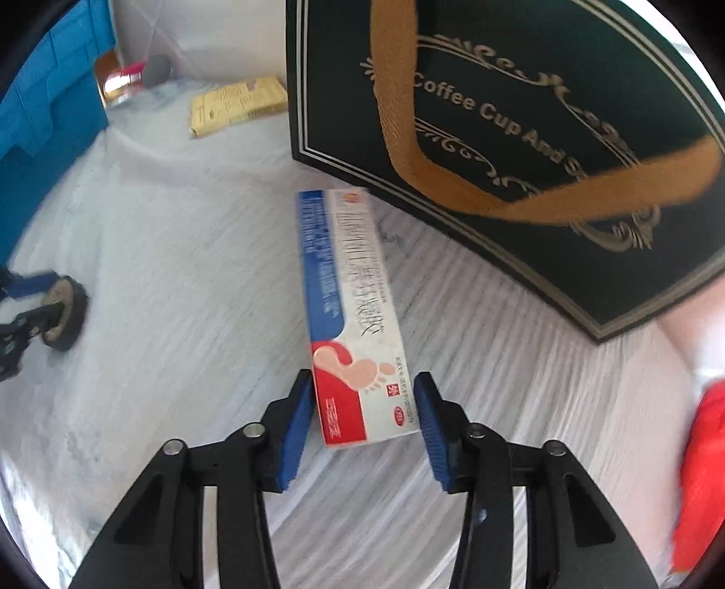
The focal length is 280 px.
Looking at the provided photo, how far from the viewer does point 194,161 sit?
0.178 m

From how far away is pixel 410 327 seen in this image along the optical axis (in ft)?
0.466

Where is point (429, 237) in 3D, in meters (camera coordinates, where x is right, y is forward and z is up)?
(0.041, 0.164, 0.043)

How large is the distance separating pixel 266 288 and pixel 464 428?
0.116 metres

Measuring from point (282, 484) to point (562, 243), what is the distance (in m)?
0.155

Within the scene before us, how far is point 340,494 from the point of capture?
0.355ft

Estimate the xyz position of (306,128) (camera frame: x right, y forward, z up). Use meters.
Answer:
(-0.036, 0.149, 0.114)

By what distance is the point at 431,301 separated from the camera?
14.9 cm

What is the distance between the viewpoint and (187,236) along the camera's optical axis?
15.1 cm

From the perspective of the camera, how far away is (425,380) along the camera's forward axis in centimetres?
10.9

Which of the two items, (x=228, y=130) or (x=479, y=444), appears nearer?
(x=479, y=444)

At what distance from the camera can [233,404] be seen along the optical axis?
0.390 ft

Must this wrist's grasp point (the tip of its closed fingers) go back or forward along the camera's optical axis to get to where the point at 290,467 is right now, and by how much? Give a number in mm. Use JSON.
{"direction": "back", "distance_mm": 55}

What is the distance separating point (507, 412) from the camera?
129mm

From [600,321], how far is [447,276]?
0.108 m

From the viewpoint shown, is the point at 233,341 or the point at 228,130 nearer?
the point at 233,341

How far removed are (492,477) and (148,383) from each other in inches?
6.40

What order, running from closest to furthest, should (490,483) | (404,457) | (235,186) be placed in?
(490,483) < (404,457) < (235,186)

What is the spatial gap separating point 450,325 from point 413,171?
0.082 metres

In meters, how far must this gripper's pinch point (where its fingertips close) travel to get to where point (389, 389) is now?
0.023

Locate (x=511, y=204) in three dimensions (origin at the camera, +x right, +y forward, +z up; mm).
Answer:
(61, 98, 42)

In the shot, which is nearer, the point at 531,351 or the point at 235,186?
the point at 531,351

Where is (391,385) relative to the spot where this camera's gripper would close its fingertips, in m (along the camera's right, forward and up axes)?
(0.011, -0.020, 0.005)

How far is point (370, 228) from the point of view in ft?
0.452

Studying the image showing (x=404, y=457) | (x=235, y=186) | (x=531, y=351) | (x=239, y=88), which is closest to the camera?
(x=404, y=457)

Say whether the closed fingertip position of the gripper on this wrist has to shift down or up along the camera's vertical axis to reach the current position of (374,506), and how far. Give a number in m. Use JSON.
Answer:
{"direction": "down", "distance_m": 0.058}

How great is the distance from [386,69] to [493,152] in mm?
58
